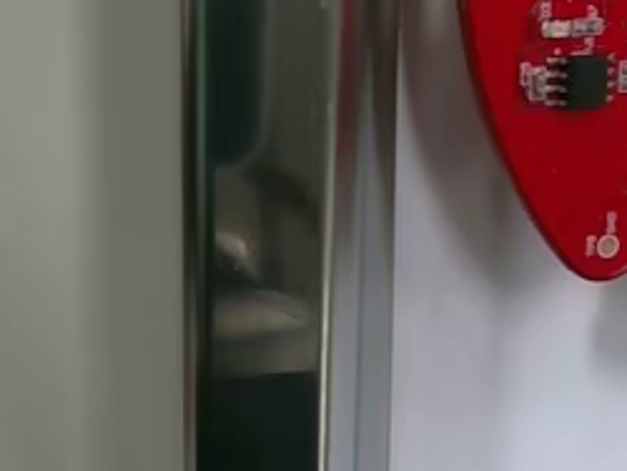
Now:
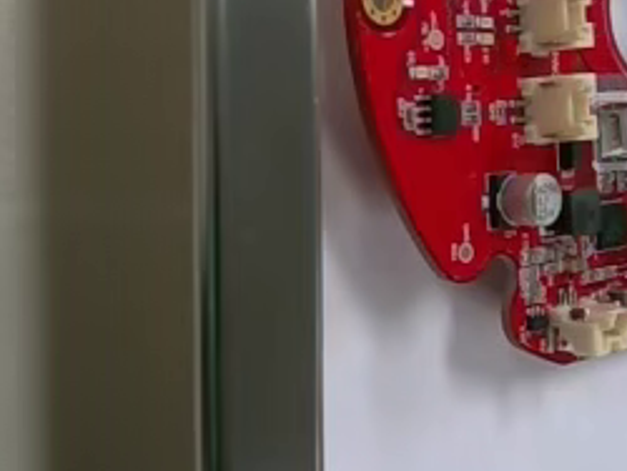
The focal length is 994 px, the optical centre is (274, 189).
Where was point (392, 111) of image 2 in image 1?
moved
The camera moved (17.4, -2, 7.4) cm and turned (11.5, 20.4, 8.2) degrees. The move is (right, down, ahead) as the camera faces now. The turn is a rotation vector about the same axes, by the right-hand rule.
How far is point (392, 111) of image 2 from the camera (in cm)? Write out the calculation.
Same point in image 1: it moved, so can't triangulate
Depth by eye ≈ 14.2 cm
